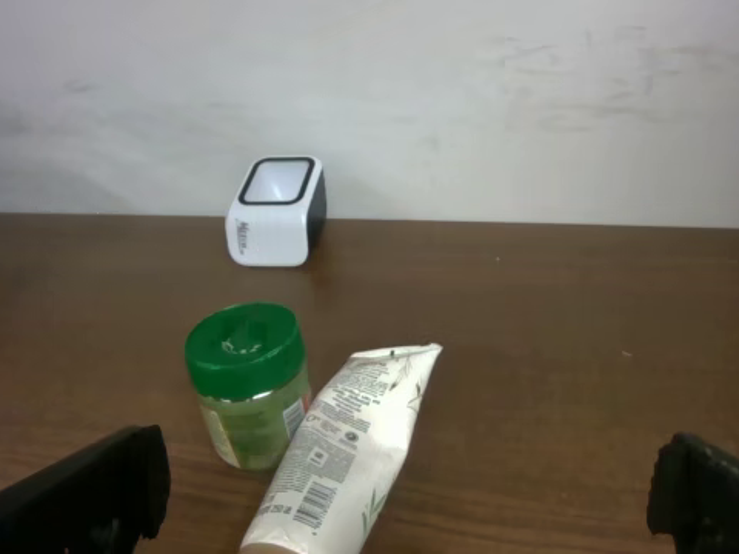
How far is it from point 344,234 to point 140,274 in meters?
0.232

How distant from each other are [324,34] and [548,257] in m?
0.348

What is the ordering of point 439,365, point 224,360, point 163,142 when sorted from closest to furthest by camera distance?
point 224,360 < point 439,365 < point 163,142

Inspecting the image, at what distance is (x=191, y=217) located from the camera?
71.0cm

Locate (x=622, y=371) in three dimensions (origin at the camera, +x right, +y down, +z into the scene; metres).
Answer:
(0.188, 0.070, 0.359)

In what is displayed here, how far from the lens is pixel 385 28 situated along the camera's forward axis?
1.764 ft

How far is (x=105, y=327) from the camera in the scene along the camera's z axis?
1.566ft

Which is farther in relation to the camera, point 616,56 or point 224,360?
point 616,56

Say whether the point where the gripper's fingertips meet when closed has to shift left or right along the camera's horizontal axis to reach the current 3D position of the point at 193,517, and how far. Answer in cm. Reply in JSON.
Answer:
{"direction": "left", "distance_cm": 10.6}

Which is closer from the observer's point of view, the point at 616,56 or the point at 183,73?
the point at 616,56

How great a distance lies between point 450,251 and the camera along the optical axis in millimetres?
557

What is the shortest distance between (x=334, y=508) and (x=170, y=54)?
0.574 meters

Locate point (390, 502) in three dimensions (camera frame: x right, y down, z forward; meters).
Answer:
(0.012, 0.128, 0.284)

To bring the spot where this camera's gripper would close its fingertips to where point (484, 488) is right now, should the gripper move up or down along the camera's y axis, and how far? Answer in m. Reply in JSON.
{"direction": "down", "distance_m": 0.088}

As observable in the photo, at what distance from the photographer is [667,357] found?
36.8 cm

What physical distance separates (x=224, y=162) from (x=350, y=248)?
0.220 metres

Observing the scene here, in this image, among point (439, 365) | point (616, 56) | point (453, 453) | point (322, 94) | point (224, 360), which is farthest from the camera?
point (322, 94)

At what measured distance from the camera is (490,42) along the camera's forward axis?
518 millimetres

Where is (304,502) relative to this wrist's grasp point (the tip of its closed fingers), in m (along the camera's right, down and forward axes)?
(-0.036, 0.071, 0.141)

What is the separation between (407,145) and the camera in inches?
23.43

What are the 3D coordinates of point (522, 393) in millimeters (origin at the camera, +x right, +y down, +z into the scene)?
(110, 83, 351)

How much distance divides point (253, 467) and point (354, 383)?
79 mm

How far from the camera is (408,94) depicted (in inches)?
22.25

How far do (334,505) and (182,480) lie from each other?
0.405 ft

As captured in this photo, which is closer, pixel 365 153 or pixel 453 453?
pixel 453 453

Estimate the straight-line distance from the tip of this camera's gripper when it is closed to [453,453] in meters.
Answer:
0.233

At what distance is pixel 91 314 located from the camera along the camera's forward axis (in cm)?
49.9
